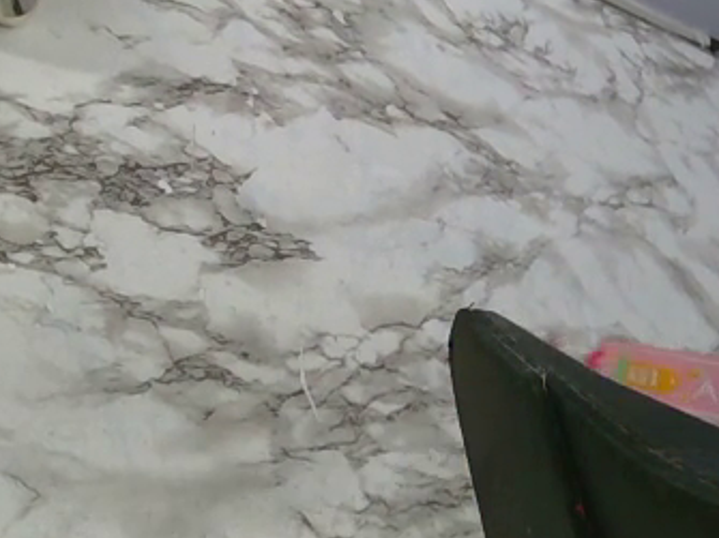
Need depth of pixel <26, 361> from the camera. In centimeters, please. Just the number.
32.4

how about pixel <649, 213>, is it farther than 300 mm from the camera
yes

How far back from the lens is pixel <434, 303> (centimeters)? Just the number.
48.7

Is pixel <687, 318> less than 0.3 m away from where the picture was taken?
no

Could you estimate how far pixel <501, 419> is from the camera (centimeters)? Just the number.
12.7

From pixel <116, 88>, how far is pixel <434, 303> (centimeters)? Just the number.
21.2

